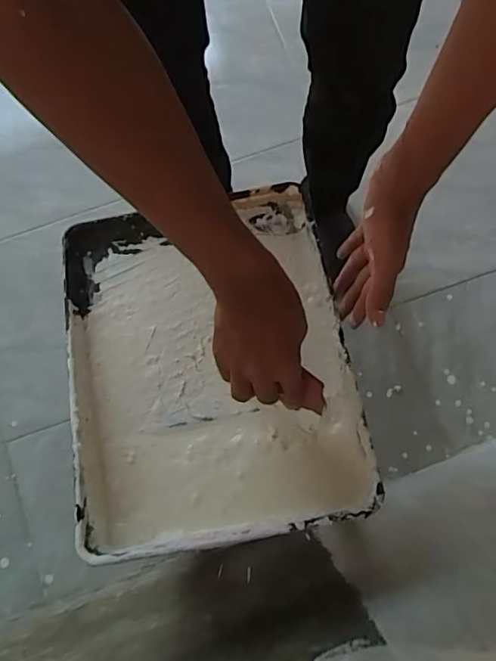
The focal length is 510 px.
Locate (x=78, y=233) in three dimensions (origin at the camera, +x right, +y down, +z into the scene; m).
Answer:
(-0.188, -0.108, 0.568)

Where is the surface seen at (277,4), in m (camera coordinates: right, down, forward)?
(0.064, -0.695, 1.093)

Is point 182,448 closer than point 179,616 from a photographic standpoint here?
Yes

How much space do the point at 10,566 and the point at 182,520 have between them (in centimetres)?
61.0

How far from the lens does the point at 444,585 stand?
0.472 meters

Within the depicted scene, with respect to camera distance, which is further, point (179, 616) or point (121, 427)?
point (179, 616)

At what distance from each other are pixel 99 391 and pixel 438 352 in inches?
27.09

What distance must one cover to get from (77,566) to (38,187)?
73.6 centimetres

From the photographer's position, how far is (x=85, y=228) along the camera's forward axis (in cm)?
57.0

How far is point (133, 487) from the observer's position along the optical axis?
0.522 m

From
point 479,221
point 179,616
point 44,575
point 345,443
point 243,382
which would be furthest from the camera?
point 479,221

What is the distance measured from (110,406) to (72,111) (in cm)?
33.0

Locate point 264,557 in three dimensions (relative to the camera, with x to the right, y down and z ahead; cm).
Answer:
(2.3, 32.2, 73.0)

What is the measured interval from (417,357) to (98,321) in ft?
2.139

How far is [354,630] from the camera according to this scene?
438 mm

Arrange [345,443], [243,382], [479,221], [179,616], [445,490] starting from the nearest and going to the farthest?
[243,382]
[345,443]
[179,616]
[445,490]
[479,221]

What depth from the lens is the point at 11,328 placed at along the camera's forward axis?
1.010 metres

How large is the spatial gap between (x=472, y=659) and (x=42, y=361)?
2.902 feet

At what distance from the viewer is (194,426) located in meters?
0.537

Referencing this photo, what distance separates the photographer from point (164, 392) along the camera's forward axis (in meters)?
0.545

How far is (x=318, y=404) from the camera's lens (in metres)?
0.468

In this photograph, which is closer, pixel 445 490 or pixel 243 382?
pixel 243 382

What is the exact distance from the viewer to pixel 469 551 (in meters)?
0.531
